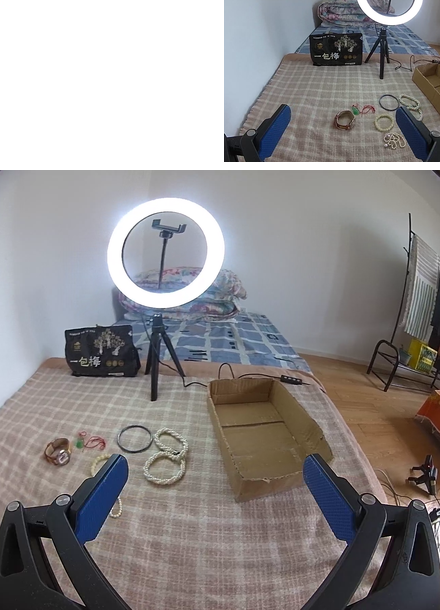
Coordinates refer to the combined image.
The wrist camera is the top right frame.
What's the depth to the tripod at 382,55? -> 49.7 cm
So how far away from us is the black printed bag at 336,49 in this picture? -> 55.5 cm
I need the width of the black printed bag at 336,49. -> 14.5 cm
